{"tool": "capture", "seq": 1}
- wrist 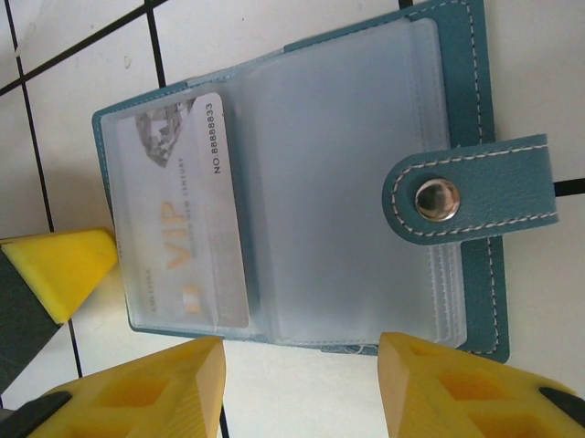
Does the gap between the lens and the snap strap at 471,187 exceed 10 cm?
nope
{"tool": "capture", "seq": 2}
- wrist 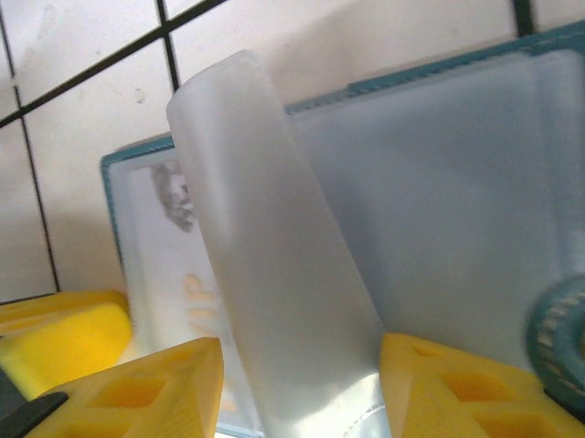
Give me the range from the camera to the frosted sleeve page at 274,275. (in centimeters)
about 9.8 cm
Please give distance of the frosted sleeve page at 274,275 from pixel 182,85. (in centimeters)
about 7.3 cm
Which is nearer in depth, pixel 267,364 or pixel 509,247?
pixel 509,247
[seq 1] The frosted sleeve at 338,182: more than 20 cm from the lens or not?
nope
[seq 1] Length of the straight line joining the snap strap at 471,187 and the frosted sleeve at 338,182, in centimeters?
about 4.2 cm
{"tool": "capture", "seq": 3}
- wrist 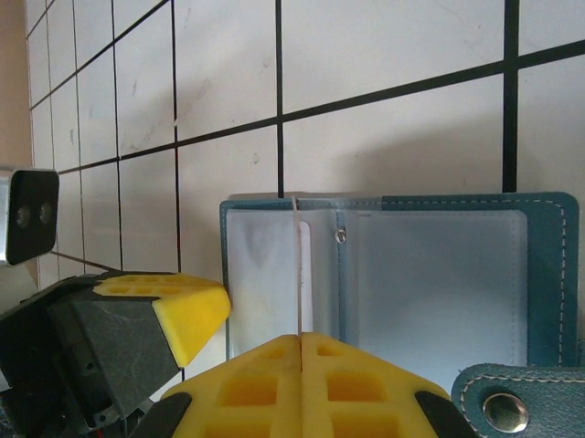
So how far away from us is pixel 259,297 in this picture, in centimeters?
about 17.4 cm
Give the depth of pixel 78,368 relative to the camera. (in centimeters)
about 16.2 cm
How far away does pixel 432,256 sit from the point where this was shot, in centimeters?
about 12.1 cm
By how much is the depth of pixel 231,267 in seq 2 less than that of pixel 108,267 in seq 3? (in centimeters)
23.9 cm
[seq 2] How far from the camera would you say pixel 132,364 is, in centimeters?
about 7.5 cm
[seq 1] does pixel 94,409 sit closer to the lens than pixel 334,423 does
yep
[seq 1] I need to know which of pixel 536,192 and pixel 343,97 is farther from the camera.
pixel 343,97
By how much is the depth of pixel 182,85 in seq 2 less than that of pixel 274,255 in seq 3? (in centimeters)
4.1 cm
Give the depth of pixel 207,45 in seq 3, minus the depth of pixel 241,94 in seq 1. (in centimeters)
9.2 cm
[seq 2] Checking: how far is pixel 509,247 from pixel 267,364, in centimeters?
about 6.8 cm
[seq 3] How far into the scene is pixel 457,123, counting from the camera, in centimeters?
about 12.1 cm
